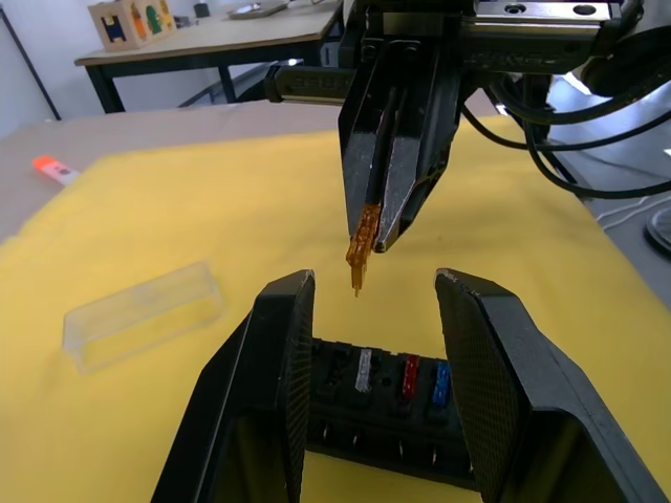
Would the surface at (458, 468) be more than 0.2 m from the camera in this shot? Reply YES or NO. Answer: NO.
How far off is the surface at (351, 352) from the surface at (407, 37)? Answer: 0.128 m.
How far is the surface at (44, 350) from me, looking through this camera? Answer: 0.250 m.
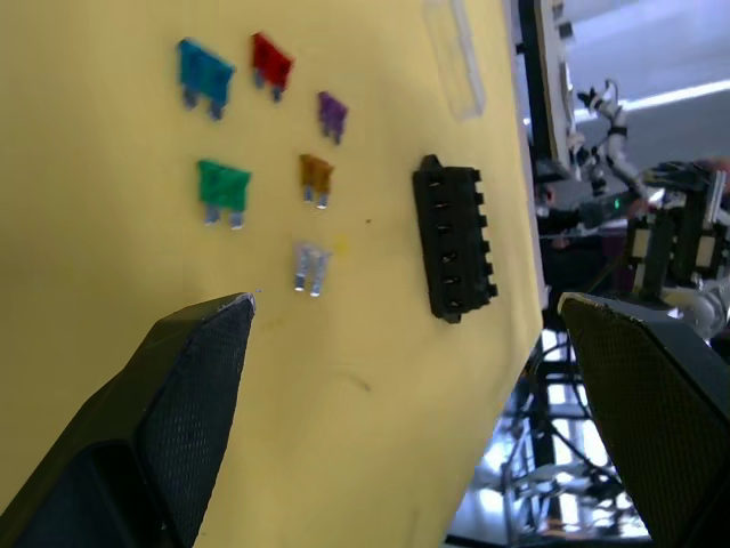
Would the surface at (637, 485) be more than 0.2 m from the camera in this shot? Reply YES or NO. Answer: NO.
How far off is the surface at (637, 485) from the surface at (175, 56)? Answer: 0.157 m.
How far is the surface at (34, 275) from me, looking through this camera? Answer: 0.097 m.
